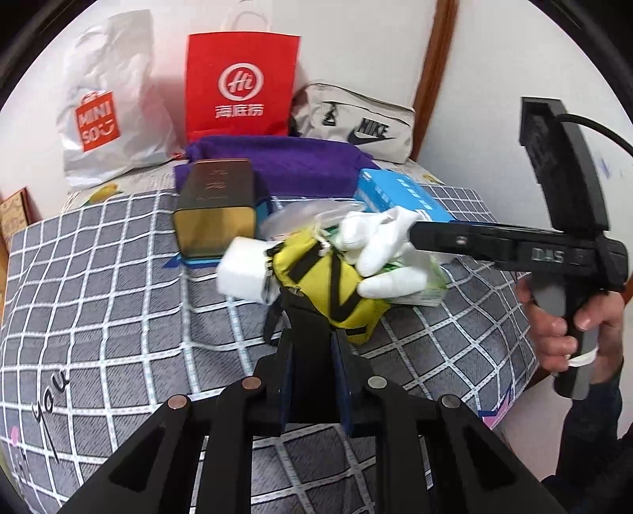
[request] From the camera, how far is point (x=237, y=216)?
[reply] Approximately 0.209 meters.
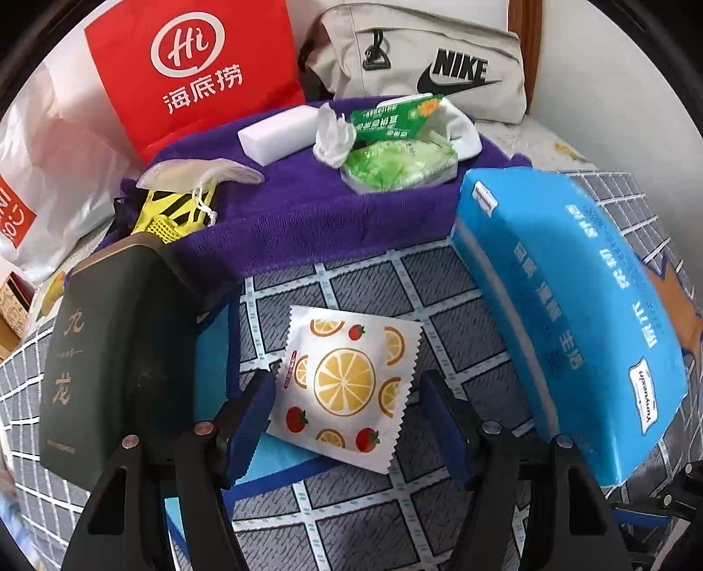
[request] From the camera, how far is point (x=260, y=145)?
[reply] Approximately 0.203 meters.
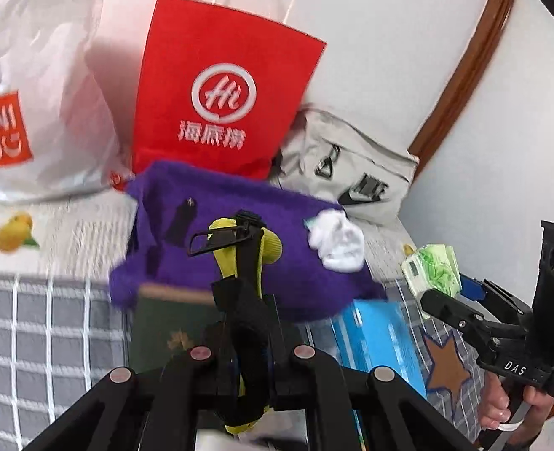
[request] From the camera, how far is point (x=466, y=251)?
[reply] Approximately 0.578 meters.
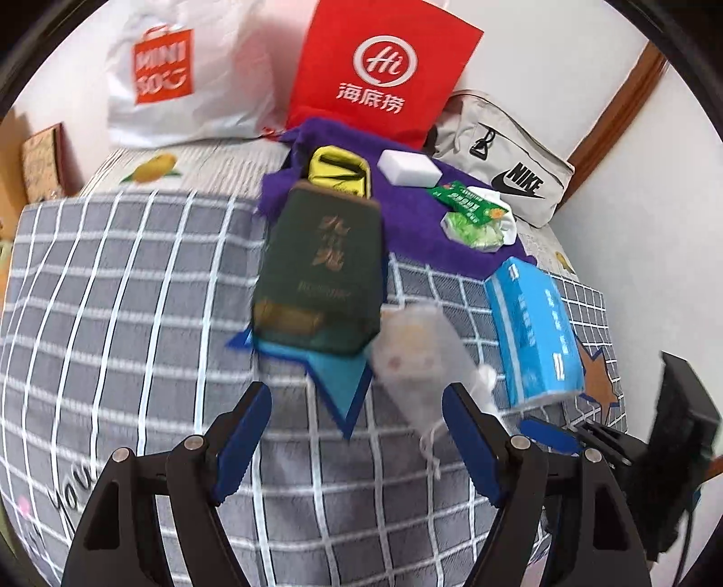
[request] From the camera, how far is point (x=460, y=259)?
[reply] Approximately 0.289 meters.
